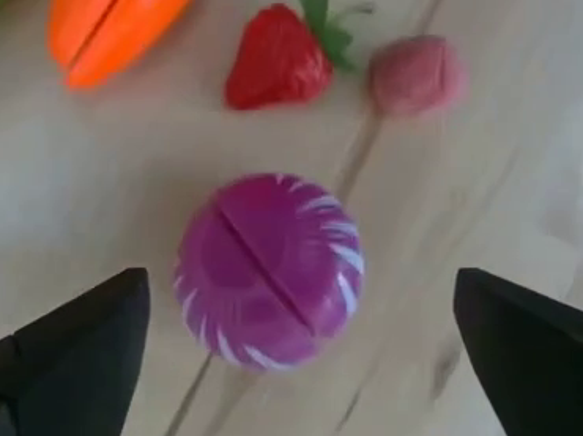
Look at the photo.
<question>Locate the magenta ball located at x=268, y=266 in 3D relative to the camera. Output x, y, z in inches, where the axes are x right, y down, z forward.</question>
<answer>(0.0, 0.6, 5.2)</answer>
